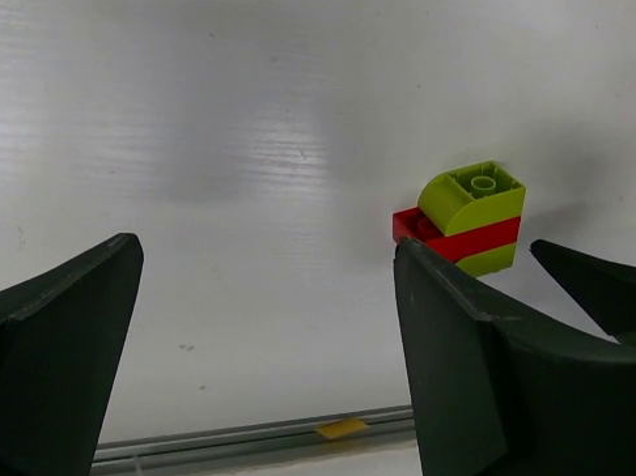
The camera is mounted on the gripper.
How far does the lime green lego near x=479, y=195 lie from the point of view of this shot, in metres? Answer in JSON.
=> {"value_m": 0.281}
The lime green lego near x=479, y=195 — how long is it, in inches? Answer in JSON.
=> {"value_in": 2.1}
